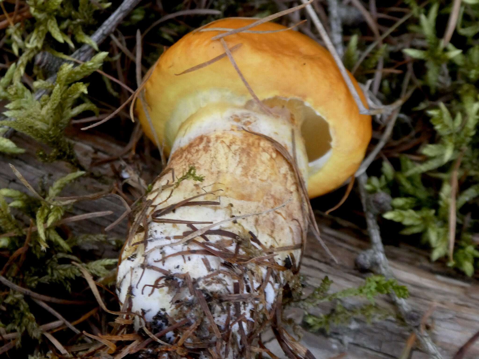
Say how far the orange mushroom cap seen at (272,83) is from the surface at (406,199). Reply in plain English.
Approximately 2.6 inches.
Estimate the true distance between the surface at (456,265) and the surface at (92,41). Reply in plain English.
Straight line: 5.2 inches.
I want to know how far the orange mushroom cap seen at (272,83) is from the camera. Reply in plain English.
The depth is 5.9 inches.
